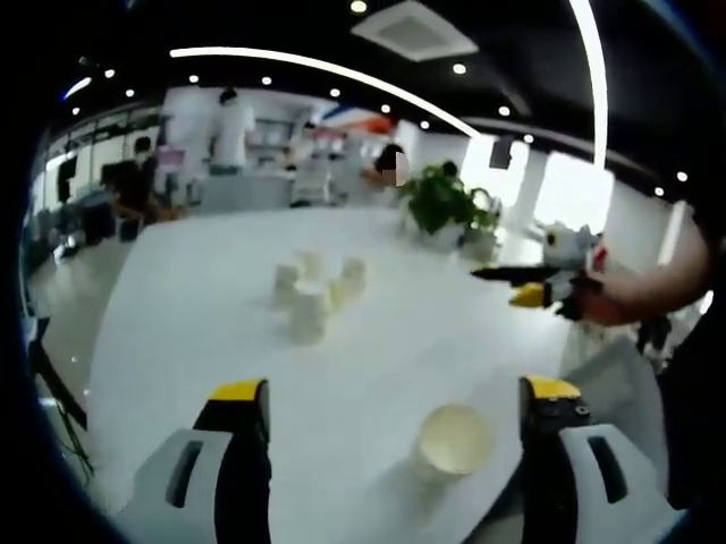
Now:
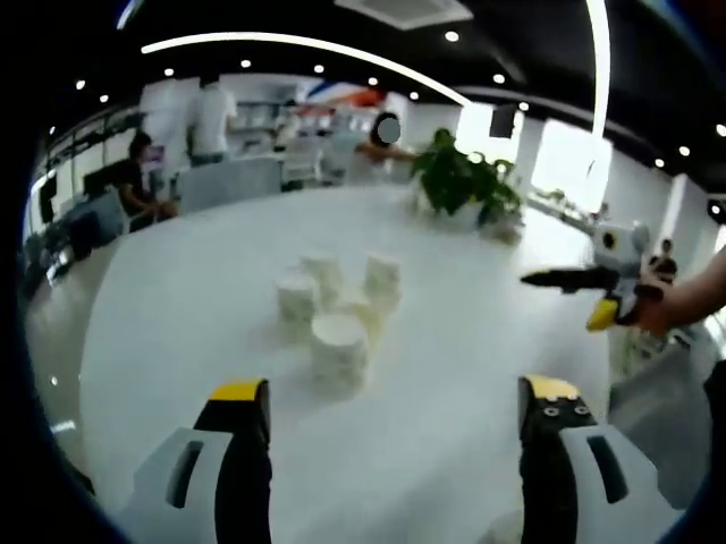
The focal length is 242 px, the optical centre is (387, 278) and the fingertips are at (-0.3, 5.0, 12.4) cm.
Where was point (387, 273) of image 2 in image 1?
[358, 266]
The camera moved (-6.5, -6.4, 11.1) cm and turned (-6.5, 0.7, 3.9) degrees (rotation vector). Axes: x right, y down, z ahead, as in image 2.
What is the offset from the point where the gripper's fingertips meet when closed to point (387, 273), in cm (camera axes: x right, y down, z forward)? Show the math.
Same point in image 1: (358, 266)
Lens distortion: small
With the camera's turn undone = (358, 266) rotated by (6.5, -0.7, -3.9) degrees = (353, 240)
Parallax in x = 353 - 387 = -34 px
Pixels from centre = 353 - 387 = -34 px
Depth = (focal length · move right - pixels from centre · move ahead) / parallax = (242 · (-6.5) - (-34) · 11.1) / (-34) = (-1573 - (-377.4)) / (-34) = -1195.6 / (-34) = 35.2 cm
Right of the camera = (x - centre x) · depth / focal length = (387 - 387) · 35.2 / 242 = 0.0 cm
Down from the camera = (y - centre y) · depth / focal length = (273 - 278) · 35.2 / 242 = -0.7 cm
From the fingertips = (right, down, depth) - fingertips = (0.0, -0.7, 35.2) - (-0.3, 5.0, 12.4) = (0.3, -5.7, 22.8) cm
Would the fingertips close on that exact spot? no
